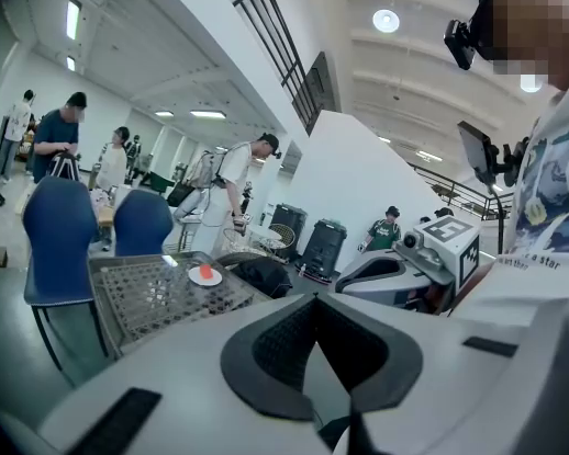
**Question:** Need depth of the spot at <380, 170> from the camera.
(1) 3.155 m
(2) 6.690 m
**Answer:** 1

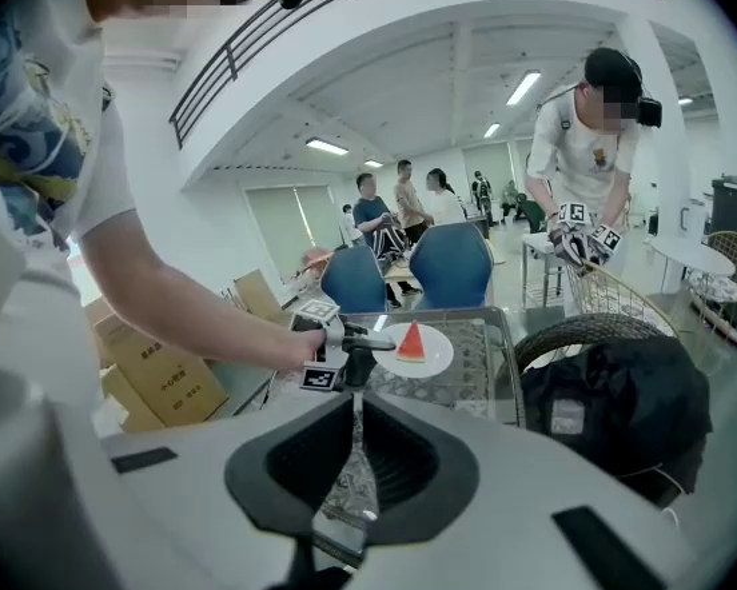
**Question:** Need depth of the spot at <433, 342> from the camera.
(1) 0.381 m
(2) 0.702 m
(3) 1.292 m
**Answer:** 1

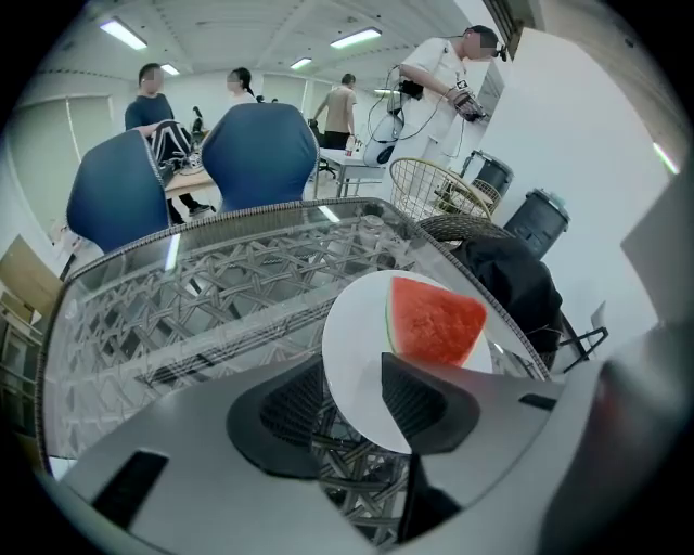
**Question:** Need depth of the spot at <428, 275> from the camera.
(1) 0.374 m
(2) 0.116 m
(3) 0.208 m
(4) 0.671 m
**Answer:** 3

